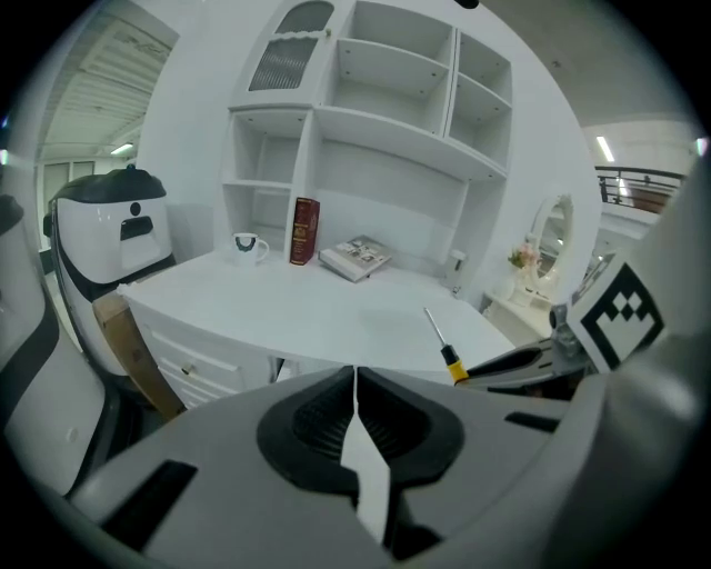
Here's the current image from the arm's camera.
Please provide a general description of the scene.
The view shows a white desk with a built-in hutch of mostly empty shelves, with a few everyday items resting on its surface. Grey and black gripper parts fill the foreground, and black-and-white machines stand on the left. A vanity with an oval mirror is visible on the right.
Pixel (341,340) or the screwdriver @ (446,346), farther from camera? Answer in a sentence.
Pixel (341,340) is deeper.
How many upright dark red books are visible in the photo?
One book.
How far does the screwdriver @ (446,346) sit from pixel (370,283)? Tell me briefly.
Around 392 millimetres.
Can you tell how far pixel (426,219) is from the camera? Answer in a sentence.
I'd say 730 millimetres.
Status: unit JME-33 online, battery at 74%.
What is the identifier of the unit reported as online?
JME-33
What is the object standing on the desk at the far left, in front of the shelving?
It is a white mug with a dark design on it.
